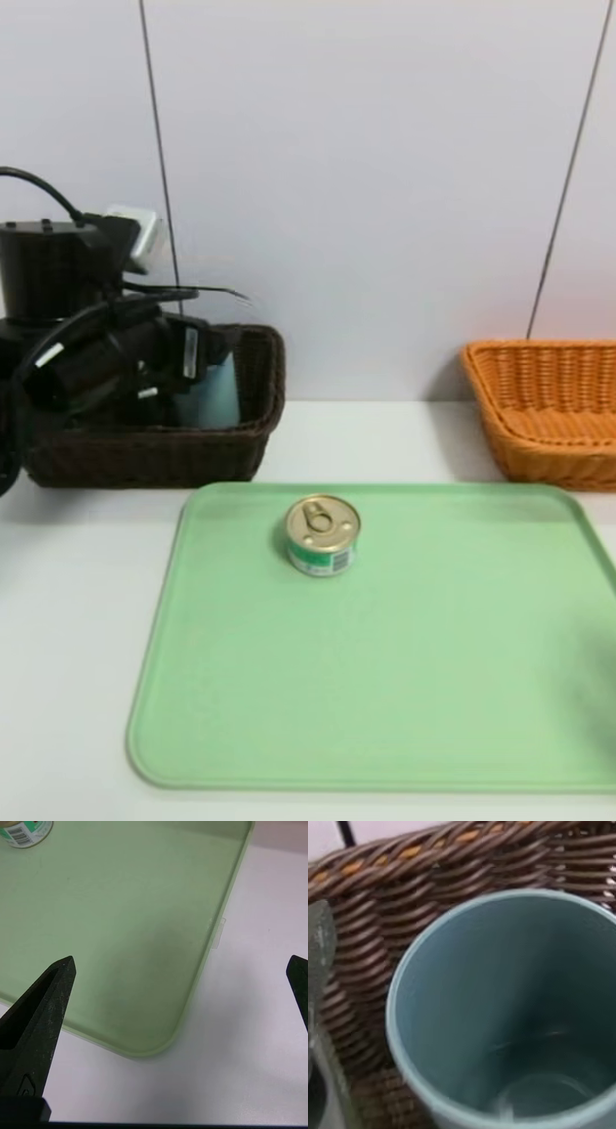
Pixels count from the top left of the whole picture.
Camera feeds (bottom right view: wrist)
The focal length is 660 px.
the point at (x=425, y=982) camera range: 19.3 cm.
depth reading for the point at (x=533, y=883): 24.7 cm.
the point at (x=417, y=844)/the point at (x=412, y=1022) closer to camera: The point at (x=412, y=1022).
